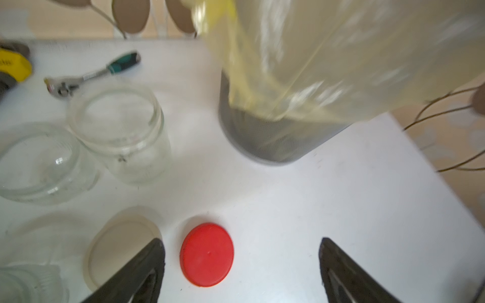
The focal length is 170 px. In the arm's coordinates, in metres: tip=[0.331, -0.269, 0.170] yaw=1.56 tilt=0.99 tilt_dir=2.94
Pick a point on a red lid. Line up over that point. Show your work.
Red lid: pixel (206, 254)
Where the gripper would land: (211, 248)
Error right in the image ≈ -0.006 m
Error up in the image ≈ -0.006 m
Image right, in the arm's axes = (cos(yaw), sin(yaw)) = (cos(1.56), sin(1.56)) = (0.011, 1.000)
Image up, in the arm's axes = (-sin(yaw), cos(yaw)) = (-1.000, 0.011)
Move = error right · image right + error up · image up = -0.006 · (0.011, 1.000) + (-0.006) · (-1.000, 0.011) = (0.006, -0.006) m
New position = tip + move = (0.331, -0.269) + (0.006, -0.006) = (0.337, -0.275) m
Distance to move = √(0.006² + (-0.006)²) = 0.008 m
Lined up before moving (within 0.02 m)? 0.008 < 0.02, so yes
